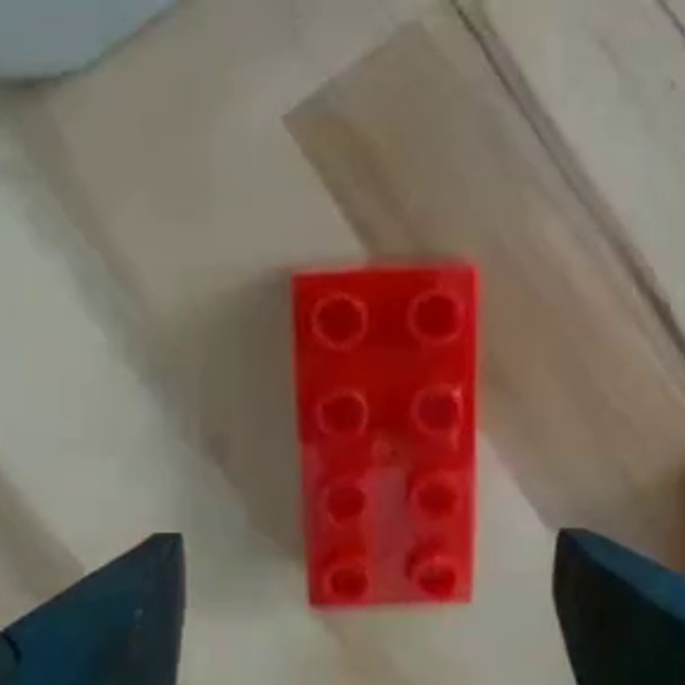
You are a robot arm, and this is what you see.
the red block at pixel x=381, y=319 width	1.2 inches
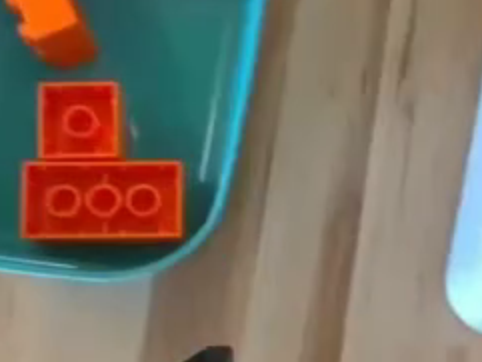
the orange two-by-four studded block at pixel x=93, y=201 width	1.3 inches
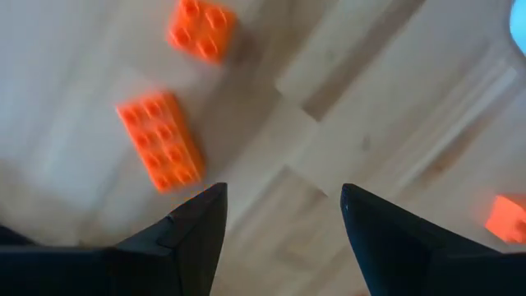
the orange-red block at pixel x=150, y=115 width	1.4 inches
